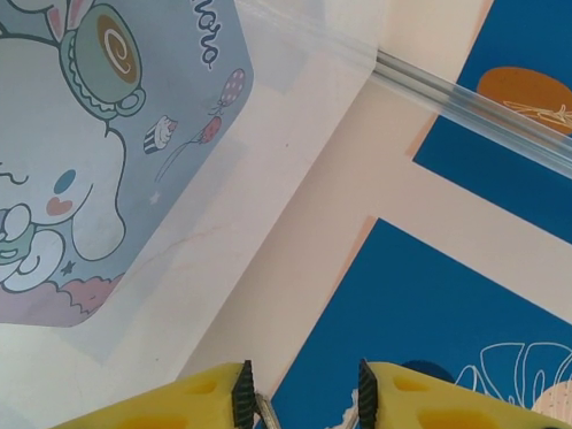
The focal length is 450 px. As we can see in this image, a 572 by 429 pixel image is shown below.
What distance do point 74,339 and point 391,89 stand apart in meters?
0.634

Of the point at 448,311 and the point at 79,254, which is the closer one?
the point at 79,254

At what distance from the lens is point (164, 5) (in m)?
0.128

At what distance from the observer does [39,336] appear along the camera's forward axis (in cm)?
29.2

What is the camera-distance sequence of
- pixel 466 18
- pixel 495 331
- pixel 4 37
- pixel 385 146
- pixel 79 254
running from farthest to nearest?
pixel 385 146, pixel 495 331, pixel 466 18, pixel 79 254, pixel 4 37

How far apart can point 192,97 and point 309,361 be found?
1.865 ft

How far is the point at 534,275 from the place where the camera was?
67.3cm

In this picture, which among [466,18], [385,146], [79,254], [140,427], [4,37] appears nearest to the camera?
[140,427]

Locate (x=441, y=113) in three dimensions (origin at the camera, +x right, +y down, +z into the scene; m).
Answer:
(0.264, -0.171, 0.755)

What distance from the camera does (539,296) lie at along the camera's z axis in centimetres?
66.4

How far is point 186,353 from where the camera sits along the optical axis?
613mm

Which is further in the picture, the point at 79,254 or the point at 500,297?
the point at 500,297

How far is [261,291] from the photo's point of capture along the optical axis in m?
0.697

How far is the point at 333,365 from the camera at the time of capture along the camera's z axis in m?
0.661

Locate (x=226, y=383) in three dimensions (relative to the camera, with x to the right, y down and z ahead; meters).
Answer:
(-0.010, 0.030, 0.080)

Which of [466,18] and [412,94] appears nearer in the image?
[466,18]

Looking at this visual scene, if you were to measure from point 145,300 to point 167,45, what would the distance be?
31.3 centimetres

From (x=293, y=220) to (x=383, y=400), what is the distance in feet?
2.138

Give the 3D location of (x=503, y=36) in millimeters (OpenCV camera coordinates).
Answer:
(290, -237, 589)

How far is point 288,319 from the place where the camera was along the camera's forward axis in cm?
68.4

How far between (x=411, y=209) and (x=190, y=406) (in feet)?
2.232

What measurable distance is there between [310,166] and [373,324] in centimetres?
25.8

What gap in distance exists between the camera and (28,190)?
0.120 m
